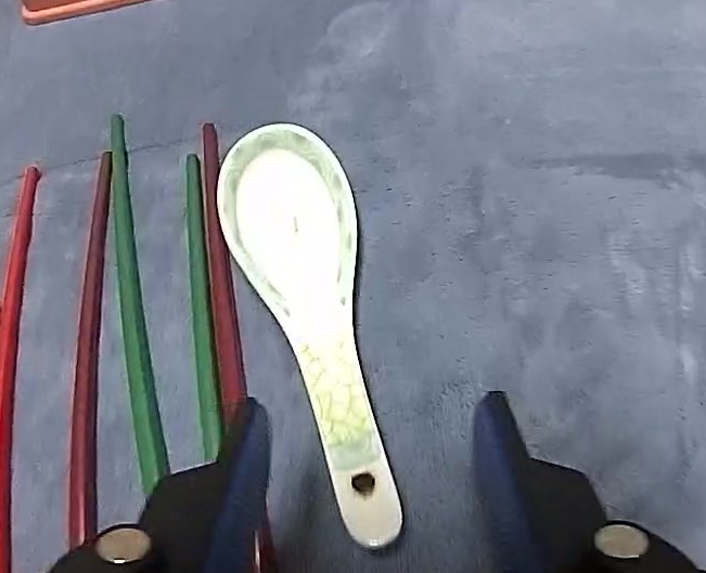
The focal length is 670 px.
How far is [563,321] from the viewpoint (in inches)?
6.86

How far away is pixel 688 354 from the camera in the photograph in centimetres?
16.3

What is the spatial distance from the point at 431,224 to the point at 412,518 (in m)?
0.085

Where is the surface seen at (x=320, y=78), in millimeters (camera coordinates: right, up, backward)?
(-12, 74, -232)

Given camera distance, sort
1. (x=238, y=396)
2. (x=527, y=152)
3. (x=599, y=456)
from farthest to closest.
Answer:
(x=527, y=152)
(x=238, y=396)
(x=599, y=456)

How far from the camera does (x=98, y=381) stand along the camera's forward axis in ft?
0.617

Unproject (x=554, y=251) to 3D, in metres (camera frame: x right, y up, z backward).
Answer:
(0.057, 0.010, -0.184)

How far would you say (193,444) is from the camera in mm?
175

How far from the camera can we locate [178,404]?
7.13 inches

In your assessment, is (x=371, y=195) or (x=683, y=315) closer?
(x=683, y=315)

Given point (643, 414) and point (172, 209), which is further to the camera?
point (172, 209)

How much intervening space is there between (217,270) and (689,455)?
0.462ft

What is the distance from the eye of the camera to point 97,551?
7.8cm

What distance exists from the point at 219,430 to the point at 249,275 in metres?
0.043

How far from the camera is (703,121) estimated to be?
0.648ft

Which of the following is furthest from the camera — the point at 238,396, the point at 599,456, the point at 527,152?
the point at 527,152

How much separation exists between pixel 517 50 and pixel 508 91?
0.071 feet

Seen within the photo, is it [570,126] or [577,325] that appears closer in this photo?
[577,325]

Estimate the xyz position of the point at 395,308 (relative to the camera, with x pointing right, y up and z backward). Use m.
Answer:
(0.012, -0.006, -0.185)

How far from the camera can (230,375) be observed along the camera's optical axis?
0.180 meters

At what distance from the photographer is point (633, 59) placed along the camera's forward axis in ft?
0.705

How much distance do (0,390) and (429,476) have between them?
0.431 feet
